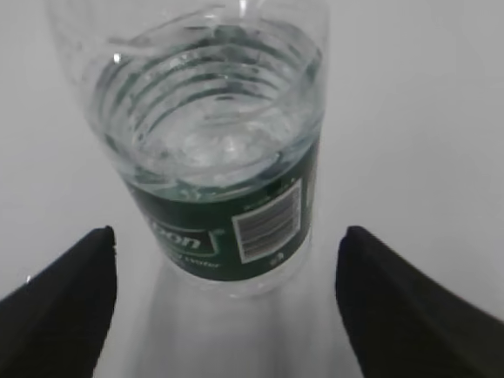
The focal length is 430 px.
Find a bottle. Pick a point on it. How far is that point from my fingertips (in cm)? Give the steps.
Where the fingertips would meet: at (223, 242), depth ~ 12.1 cm
Bottle: at (176, 121), depth ~ 22.1 cm
Forward = object depth - fingertip depth = 22.1 - 12.1 = 10.0 cm
Right of the fingertips ~ -2.5 cm
Down from the fingertips ~ -4.2 cm
Distance = sqrt(forward**2 + right**2 + down**2) = sqrt(10.0**2 + (-2.5)**2 + (-4.2)**2) = 11.1 cm
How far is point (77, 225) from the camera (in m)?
0.19
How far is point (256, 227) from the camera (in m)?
0.11
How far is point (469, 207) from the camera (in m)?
0.17
